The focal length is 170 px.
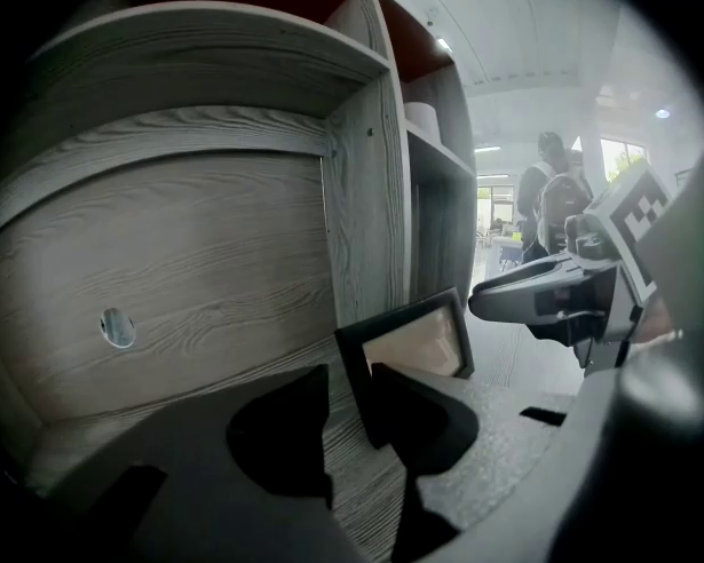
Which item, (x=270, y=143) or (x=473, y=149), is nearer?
(x=270, y=143)

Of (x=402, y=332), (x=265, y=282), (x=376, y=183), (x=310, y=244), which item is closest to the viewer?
(x=402, y=332)

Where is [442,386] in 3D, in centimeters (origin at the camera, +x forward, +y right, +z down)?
(6.0, 3.7, 4.3)

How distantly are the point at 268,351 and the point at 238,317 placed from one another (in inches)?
2.72

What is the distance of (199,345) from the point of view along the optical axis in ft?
0.540

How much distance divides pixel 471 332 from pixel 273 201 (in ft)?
1.206

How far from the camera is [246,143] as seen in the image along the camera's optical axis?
141 millimetres

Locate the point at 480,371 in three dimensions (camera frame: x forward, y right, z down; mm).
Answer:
(184, 169, 118)

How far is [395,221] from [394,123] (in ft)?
0.298

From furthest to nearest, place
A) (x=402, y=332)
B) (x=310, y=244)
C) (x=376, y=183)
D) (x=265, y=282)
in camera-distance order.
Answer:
(x=310, y=244) > (x=265, y=282) > (x=376, y=183) > (x=402, y=332)

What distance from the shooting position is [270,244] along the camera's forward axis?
201 millimetres

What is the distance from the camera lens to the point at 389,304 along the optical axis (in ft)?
0.602

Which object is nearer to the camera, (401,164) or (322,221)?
(401,164)

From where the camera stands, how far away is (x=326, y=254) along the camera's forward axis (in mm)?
254

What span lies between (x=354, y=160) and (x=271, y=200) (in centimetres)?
10.8

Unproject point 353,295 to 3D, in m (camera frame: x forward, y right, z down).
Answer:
(0.233, 0.002, 0.019)

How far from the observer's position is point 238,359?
19.9cm

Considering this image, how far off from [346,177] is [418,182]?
0.237 meters

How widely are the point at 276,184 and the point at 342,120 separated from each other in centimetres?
11.2

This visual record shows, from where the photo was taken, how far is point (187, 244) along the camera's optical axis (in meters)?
0.141

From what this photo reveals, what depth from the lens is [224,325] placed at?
18.3 cm

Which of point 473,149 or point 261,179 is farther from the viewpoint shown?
point 473,149

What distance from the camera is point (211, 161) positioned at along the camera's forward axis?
0.133 metres
